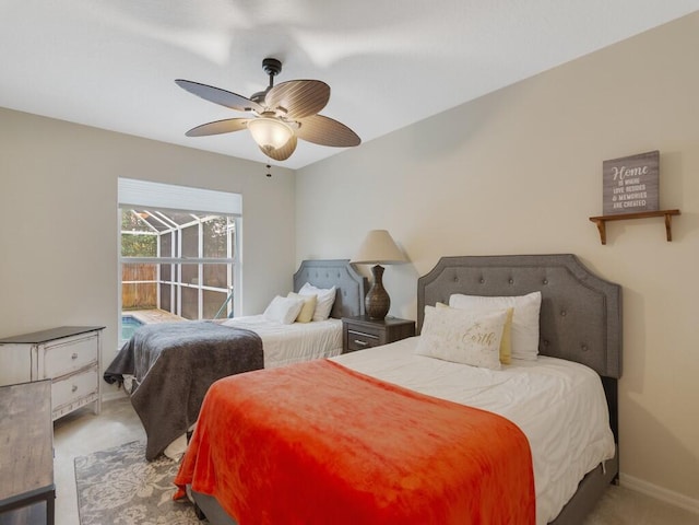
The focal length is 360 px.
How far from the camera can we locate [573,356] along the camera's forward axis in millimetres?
2156

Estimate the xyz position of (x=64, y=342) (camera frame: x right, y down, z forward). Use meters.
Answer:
(-2.22, 0.63, 2.79)

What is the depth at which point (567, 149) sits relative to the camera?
2273 millimetres

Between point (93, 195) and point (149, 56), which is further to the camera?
point (93, 195)

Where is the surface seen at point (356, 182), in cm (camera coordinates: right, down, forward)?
(8, -87, 385)

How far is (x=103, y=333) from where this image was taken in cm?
335

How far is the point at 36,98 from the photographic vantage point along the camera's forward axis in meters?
2.75

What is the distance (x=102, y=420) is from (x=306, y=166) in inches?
132

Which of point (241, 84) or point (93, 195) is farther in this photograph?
point (93, 195)

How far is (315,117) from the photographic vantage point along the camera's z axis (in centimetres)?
216

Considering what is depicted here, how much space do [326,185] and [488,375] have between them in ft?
9.92

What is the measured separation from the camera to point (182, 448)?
2367 mm

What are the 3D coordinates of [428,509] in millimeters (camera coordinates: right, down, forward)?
(198, 616, 893)

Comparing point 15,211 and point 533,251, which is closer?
point 533,251

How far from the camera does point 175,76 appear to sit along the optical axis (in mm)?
2398

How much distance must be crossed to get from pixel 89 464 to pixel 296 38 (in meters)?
2.88

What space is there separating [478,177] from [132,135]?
3.28 m

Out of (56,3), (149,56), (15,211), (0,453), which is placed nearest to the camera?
(0,453)

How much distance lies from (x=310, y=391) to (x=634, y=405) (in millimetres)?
1837

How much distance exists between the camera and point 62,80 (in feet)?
8.10

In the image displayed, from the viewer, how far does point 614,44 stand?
6.79 feet

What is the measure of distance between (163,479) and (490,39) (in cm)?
316

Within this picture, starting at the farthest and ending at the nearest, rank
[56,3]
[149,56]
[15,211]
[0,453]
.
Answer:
[15,211]
[149,56]
[56,3]
[0,453]
